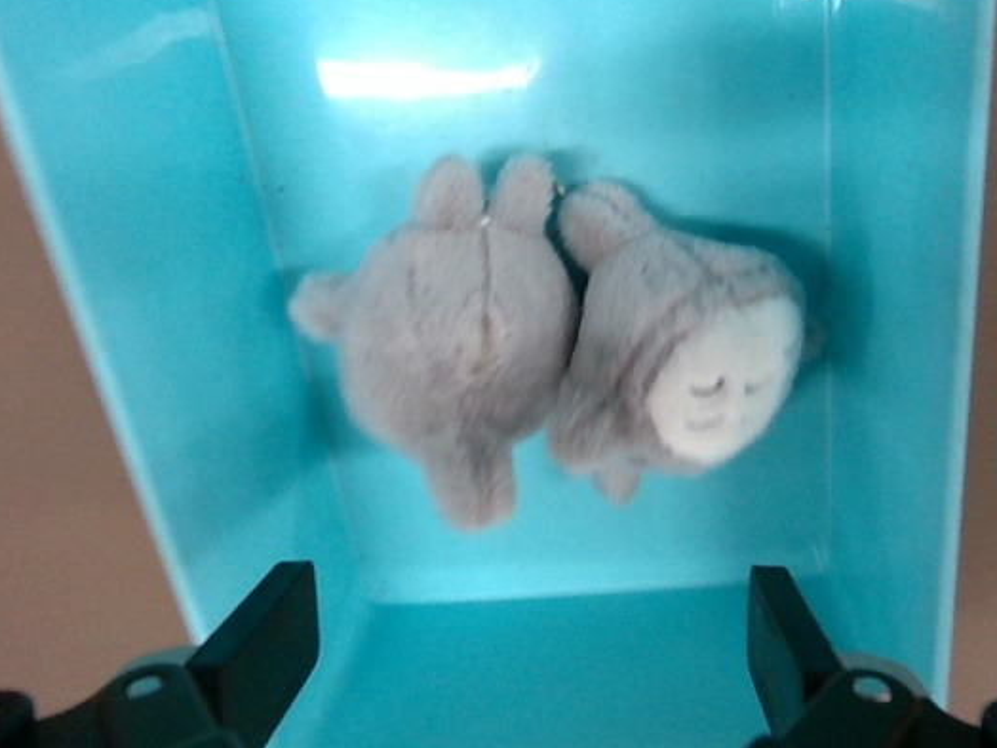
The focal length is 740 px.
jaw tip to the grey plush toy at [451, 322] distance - 0.10m
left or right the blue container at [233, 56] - left
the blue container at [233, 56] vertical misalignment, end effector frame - up 0.15m
